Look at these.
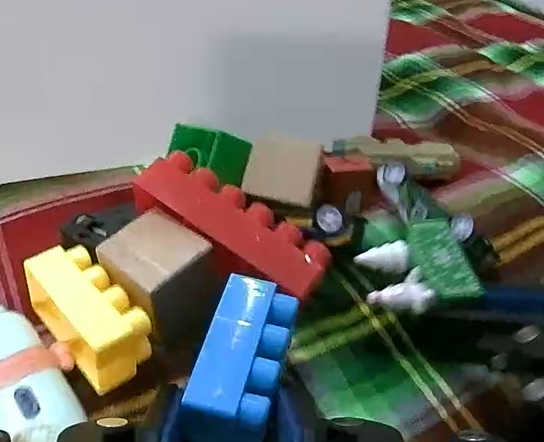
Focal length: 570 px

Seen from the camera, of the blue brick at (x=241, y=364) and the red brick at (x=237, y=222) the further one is the red brick.
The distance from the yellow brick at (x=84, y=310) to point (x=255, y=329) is 56 millimetres.
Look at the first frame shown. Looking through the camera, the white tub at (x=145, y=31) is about 234 millimetres away.
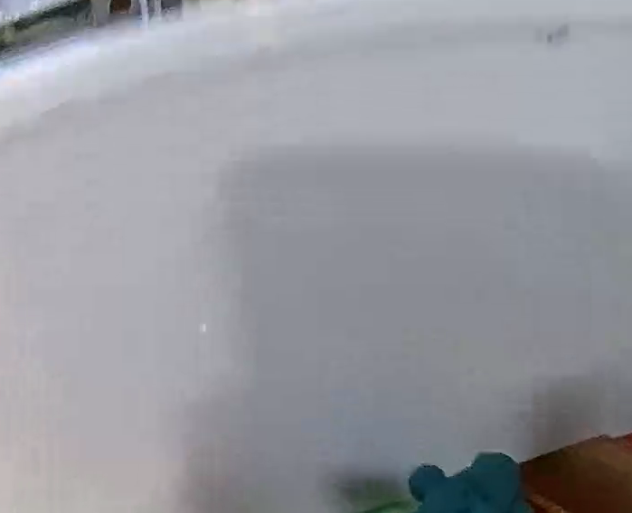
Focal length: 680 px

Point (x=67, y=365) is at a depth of 142 millimetres.
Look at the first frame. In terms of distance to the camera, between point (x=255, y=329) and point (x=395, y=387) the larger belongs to point (x=395, y=387).
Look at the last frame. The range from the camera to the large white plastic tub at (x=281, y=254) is 143 millimetres.
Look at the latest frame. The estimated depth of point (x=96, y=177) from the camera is 128 millimetres.
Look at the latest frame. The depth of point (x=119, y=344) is 144 millimetres.
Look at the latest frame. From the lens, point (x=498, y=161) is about 146 millimetres away.
